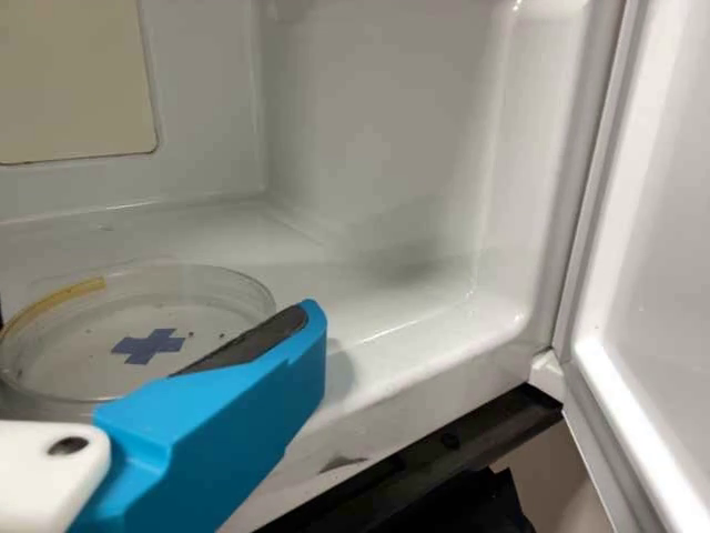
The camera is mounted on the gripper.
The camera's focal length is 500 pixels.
Of the spot at (64, 63) and the spot at (447, 374), the camera is farther from the spot at (64, 63).
The picture puts the spot at (346, 440) at a depth of 18.6 centimeters.
Measured from the camera, the spot at (607, 142) is 19.0 centimeters away.
In this photo, of the spot at (407, 269) and the spot at (232, 194), the one closer to the camera is the spot at (407, 269).
In this image, the depth of the spot at (479, 506) is roughly 23.4 centimeters.
The distance from the spot at (447, 374) to the spot at (407, 269) is 8.5 centimeters.
